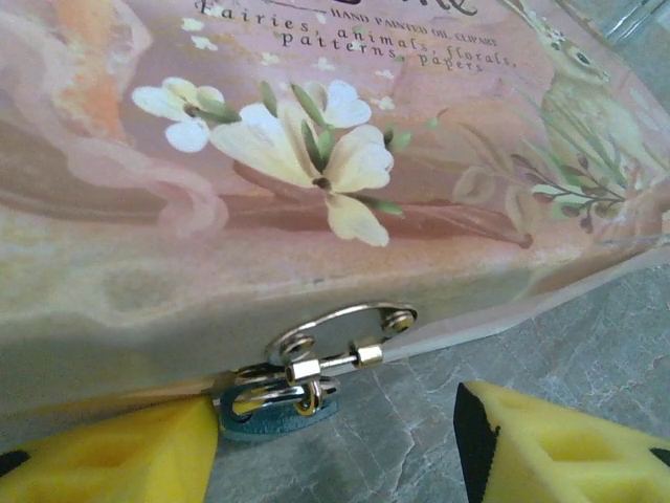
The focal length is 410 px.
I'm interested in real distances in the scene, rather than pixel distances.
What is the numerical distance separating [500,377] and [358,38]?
0.14m

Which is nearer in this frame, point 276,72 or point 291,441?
point 276,72

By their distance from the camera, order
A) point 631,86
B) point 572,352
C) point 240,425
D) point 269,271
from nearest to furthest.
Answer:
point 269,271 → point 240,425 → point 631,86 → point 572,352

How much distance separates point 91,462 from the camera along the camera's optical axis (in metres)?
0.06

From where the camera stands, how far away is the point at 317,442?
0.399 feet

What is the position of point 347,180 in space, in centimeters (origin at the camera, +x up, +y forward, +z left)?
(1.1, 6.1, -0.3)

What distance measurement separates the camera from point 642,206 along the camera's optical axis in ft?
0.28

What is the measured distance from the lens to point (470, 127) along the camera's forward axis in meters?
0.08

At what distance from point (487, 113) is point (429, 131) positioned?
1.7 centimetres

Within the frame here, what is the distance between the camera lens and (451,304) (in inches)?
2.78

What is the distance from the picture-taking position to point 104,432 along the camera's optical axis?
68 mm

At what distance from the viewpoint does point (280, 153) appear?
0.195 ft

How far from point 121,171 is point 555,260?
6.7 centimetres

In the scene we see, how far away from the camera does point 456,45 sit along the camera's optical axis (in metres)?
0.09

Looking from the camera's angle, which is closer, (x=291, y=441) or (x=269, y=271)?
(x=269, y=271)

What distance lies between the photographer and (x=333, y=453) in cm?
12.2

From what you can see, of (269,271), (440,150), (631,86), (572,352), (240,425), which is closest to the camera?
(269,271)

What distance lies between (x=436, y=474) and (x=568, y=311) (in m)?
0.11

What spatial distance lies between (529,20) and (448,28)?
3.6 cm

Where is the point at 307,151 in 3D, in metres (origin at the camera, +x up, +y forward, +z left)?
(0.015, 0.061, 0.003)

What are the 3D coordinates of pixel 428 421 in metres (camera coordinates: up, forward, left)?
(-0.057, 0.138, -0.033)

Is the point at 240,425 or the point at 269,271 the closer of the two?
the point at 269,271

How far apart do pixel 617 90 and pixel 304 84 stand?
0.09m
